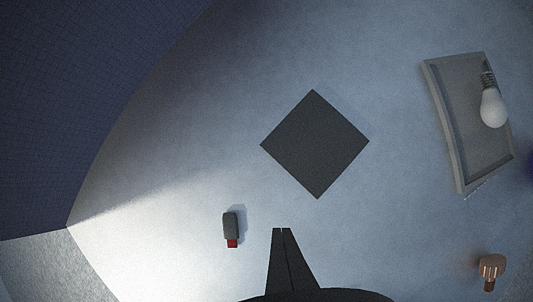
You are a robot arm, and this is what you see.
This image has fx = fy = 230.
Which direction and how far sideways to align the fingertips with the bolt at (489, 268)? Should be 30.7 cm right.
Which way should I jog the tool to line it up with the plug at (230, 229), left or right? From what I can see, left.
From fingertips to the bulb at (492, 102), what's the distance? roughly 31.8 cm
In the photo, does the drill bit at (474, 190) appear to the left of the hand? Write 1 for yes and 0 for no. 0
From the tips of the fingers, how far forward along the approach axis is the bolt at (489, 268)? 1.4 cm from the fingertips.
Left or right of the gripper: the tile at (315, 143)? Going by the photo, right.
